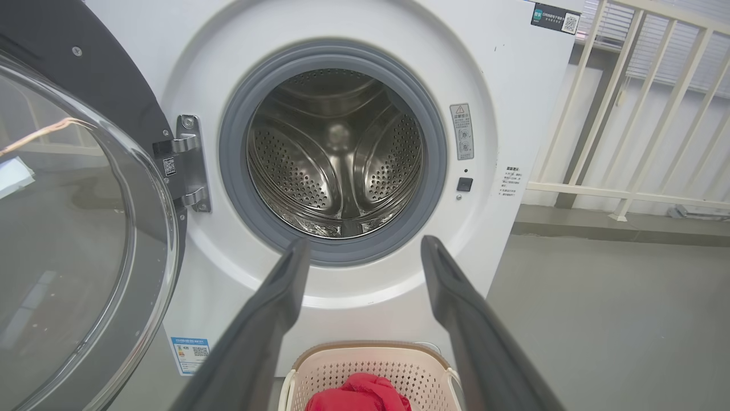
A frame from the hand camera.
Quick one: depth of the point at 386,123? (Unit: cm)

74.9 centimetres

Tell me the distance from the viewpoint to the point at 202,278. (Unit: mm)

466 millimetres

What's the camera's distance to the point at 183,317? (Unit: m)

0.500 metres

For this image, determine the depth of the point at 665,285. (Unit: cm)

113.5 centimetres

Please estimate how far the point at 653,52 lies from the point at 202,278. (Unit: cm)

203.6 centimetres

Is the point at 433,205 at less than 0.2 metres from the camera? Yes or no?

No

